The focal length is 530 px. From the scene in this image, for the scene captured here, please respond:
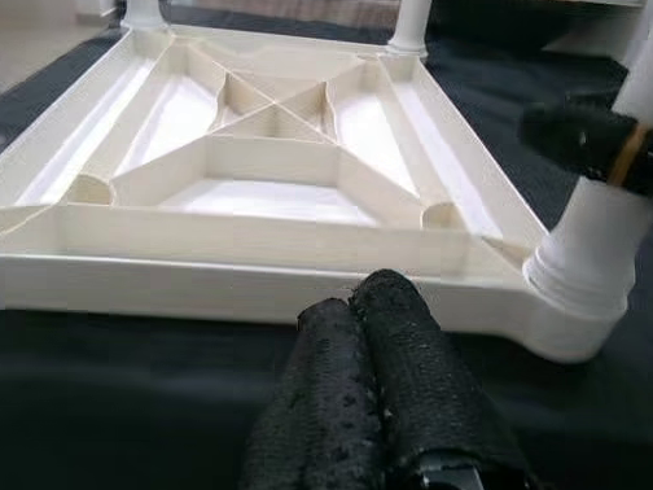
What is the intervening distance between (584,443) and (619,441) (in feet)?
0.046

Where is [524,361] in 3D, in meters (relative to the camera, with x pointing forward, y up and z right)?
(0.237, -0.052, 0.089)

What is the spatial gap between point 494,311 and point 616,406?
6.5cm

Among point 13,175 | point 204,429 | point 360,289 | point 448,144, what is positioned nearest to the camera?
point 360,289

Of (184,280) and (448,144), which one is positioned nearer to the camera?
(184,280)

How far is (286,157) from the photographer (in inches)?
12.74

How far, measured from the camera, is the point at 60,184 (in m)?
0.296

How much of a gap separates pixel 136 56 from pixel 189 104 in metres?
0.112

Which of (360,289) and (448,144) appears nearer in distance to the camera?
(360,289)

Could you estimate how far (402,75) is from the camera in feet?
1.816

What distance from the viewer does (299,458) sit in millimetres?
57

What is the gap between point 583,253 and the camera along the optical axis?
21.3 centimetres

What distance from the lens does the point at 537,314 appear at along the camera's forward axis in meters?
0.227

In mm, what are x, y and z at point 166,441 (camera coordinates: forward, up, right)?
(208, -79, -64)

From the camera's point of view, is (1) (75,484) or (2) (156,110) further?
(2) (156,110)

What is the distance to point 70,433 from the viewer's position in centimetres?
20.7

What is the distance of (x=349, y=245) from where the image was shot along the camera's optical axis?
0.249 m

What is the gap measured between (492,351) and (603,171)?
90mm

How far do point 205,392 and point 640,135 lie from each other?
182 mm

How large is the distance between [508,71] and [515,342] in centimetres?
62.6

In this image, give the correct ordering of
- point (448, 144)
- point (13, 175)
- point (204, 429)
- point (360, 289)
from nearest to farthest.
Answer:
1. point (360, 289)
2. point (204, 429)
3. point (13, 175)
4. point (448, 144)

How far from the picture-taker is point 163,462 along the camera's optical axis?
212 millimetres

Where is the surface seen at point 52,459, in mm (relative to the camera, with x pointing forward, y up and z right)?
(213, -89, -114)
